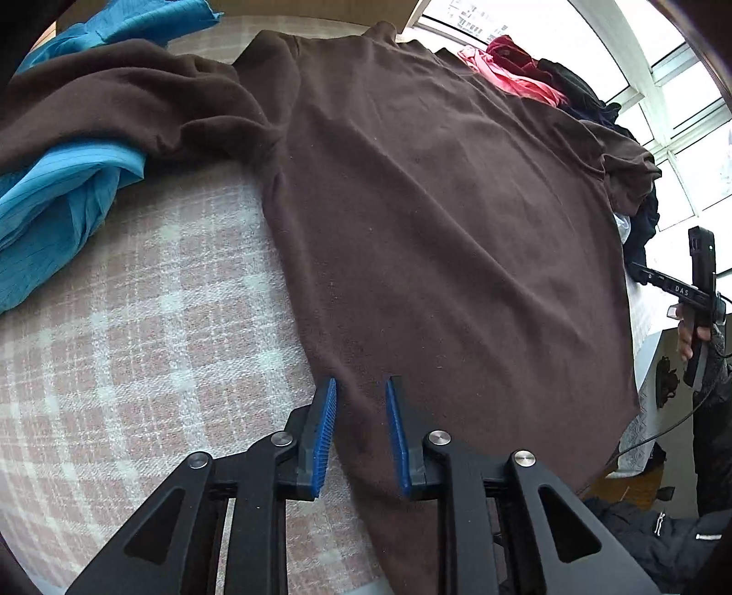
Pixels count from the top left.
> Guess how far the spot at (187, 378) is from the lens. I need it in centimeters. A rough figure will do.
About 14 centimeters.
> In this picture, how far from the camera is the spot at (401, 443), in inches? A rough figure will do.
About 3 inches.
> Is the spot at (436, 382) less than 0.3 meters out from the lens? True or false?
True.
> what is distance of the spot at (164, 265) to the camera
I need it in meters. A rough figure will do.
About 0.15 meters.
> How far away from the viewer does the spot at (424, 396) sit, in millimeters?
About 158 millimeters.
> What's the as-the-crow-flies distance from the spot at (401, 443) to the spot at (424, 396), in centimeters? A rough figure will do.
About 8 centimeters.
